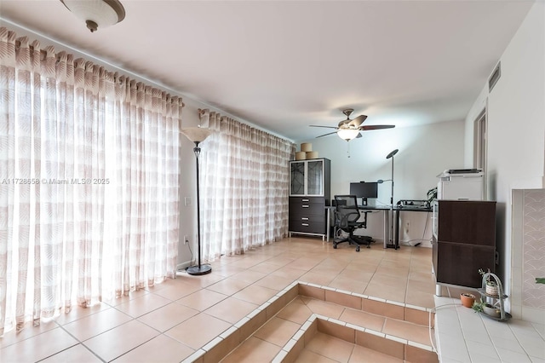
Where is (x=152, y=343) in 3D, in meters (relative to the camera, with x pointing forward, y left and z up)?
(1.67, 0.86, -1.16)

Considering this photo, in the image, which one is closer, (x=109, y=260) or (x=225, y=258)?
(x=109, y=260)

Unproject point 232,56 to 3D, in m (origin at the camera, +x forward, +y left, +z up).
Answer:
(2.27, 0.39, 1.21)

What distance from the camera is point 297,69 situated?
2.51m

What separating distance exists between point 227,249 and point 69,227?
221cm

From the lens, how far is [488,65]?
2367mm

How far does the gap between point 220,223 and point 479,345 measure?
3133 mm

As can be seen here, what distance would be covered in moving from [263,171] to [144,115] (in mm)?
2496

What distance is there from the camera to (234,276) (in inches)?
116

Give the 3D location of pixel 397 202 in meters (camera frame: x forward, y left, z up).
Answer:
(4.84, -2.59, -0.43)

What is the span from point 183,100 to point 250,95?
3.12ft

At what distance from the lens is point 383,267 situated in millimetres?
3338

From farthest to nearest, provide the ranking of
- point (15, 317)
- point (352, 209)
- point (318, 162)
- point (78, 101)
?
point (318, 162)
point (352, 209)
point (78, 101)
point (15, 317)

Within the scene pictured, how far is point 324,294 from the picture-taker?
259 centimetres

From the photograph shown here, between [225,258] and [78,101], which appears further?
[225,258]

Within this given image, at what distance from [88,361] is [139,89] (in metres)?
2.47

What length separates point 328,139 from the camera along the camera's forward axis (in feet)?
18.8

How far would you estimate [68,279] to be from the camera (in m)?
2.06

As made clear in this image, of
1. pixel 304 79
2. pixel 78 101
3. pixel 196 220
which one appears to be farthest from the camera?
pixel 196 220

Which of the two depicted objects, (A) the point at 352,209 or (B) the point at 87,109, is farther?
(A) the point at 352,209

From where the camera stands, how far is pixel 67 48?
2150 millimetres

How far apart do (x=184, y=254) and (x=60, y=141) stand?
192cm

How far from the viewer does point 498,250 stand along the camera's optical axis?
2244 mm
